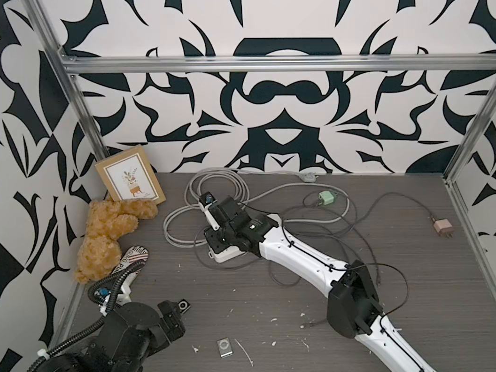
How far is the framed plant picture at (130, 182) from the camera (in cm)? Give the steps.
Real size: about 14.2 cm
Opposite edges: (108, 193), (152, 172)
Apparent size = sqrt((152 - 108)^2 + (193 - 172)^2) = 49 px
Focal length: about 360 px
Distance = focal length * real size / apparent size = 360 * 14.2 / 49 = 104.3 cm
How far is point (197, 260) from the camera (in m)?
0.906
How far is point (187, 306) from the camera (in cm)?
92.1
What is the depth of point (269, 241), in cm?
71.4
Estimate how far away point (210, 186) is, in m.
1.198
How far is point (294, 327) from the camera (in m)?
0.897
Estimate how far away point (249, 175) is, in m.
1.237
